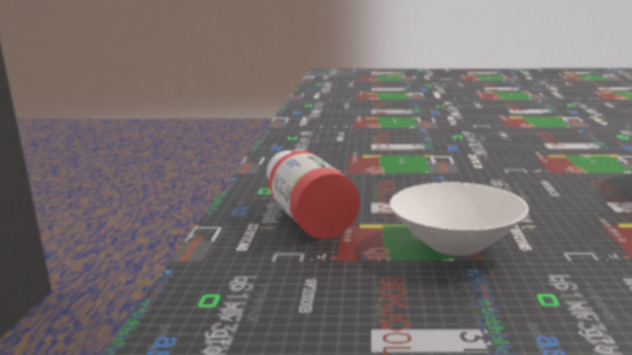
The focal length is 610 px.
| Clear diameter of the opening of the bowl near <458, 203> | 8.2 cm |
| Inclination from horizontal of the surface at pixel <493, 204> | 49° |
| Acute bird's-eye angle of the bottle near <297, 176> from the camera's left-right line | 69° |
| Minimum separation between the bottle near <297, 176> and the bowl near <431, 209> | 2.2 cm |
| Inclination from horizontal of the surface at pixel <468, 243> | 47° |
